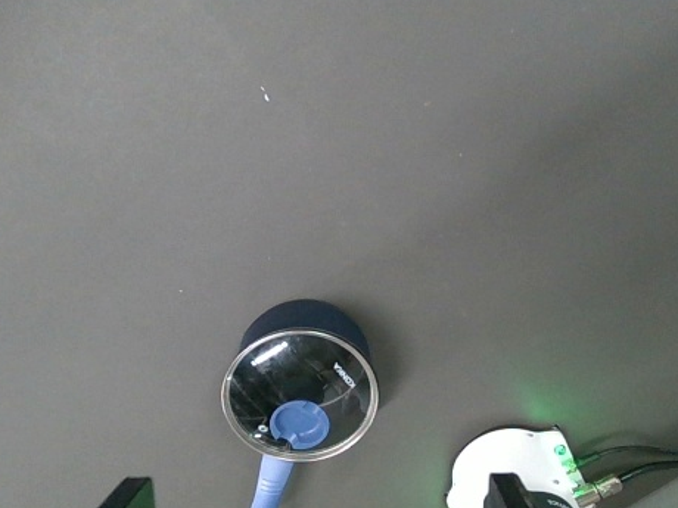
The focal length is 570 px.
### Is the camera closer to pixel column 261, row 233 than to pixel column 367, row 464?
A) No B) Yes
B

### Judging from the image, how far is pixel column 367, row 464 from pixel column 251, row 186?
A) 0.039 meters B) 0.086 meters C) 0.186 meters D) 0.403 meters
D

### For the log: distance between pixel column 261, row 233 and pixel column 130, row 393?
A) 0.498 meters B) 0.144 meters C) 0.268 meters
C

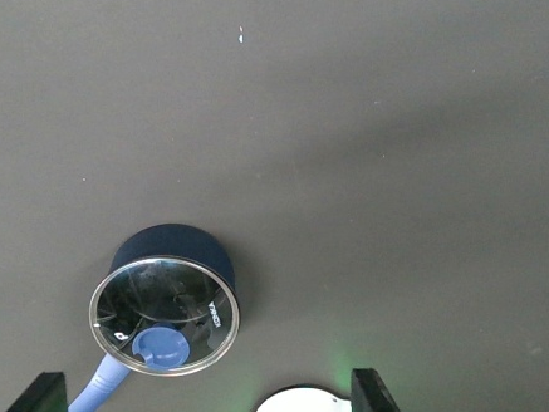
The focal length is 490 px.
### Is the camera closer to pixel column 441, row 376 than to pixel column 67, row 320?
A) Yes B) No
B

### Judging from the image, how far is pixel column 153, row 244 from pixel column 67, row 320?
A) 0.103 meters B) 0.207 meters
B

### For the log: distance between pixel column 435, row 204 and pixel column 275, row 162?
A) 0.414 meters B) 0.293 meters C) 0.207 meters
C

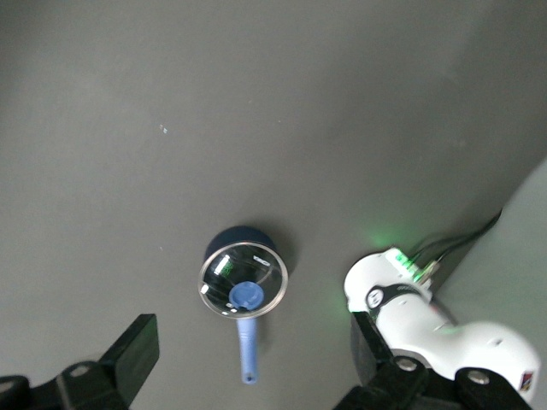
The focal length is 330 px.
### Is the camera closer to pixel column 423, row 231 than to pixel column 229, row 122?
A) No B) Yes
A

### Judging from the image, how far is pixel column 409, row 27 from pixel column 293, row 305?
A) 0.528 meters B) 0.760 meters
A

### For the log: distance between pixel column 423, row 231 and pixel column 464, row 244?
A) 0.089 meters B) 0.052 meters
A

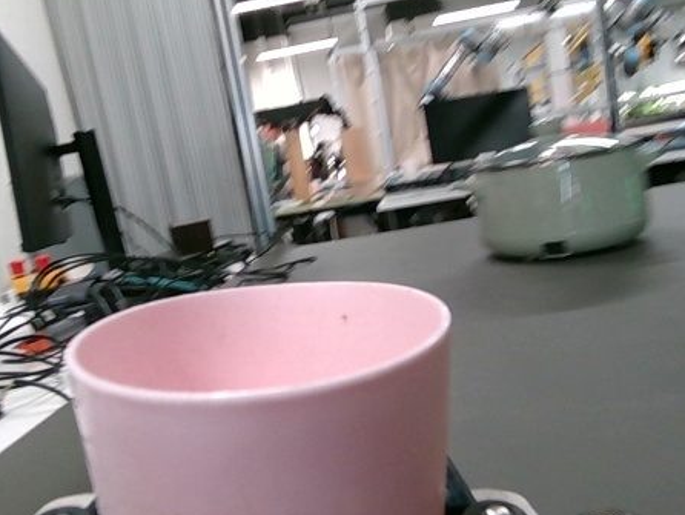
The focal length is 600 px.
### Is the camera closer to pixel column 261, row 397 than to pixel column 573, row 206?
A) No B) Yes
B

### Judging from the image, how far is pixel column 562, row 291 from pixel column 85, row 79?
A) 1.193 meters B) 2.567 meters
B

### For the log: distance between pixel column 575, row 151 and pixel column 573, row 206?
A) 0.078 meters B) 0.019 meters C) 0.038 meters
A

